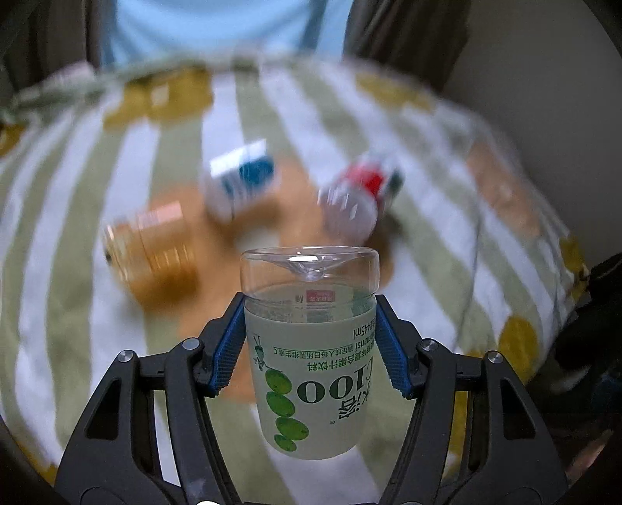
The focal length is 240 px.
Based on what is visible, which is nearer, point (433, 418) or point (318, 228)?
point (433, 418)

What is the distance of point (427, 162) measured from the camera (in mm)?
428

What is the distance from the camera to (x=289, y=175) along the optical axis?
32.3 cm

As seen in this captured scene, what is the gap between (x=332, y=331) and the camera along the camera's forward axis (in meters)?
0.091

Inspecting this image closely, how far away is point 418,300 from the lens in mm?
243

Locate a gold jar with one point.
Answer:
[152,253]

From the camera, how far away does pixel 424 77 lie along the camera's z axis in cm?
93.6

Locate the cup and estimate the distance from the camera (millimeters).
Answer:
(311, 350), 90 millimeters

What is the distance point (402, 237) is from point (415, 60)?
115.7cm

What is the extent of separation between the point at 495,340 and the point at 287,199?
1.094ft

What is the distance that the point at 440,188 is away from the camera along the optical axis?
1.281 ft

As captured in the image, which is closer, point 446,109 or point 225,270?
point 225,270

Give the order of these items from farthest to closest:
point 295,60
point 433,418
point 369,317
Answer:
point 295,60, point 369,317, point 433,418

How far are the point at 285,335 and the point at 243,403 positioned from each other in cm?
11.5

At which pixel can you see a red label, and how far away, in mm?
(369, 178), 234 mm

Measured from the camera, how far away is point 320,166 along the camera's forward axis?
0.352m

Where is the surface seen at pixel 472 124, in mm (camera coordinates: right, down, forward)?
(551, -406, 603)

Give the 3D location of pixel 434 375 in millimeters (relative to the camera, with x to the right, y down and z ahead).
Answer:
(41, 43, 62)

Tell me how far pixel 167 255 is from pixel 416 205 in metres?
0.344

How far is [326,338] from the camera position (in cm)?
9.1
